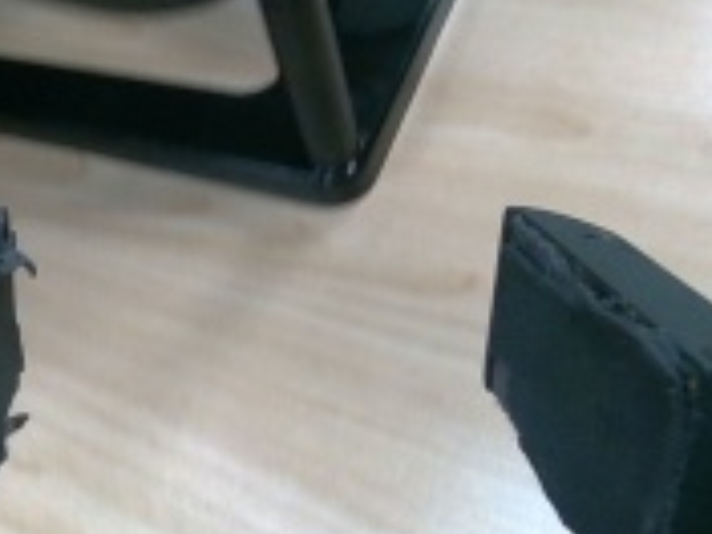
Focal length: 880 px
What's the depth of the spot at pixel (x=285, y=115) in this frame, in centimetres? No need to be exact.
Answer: 27 cm.
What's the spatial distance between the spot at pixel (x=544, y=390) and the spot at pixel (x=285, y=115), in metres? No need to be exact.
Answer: roughly 0.19 m
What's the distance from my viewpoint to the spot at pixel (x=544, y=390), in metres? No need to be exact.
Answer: Roughly 0.10 m from the viewpoint.
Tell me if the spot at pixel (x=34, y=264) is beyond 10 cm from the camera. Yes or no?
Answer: Yes
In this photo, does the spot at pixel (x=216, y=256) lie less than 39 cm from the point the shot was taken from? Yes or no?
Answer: Yes
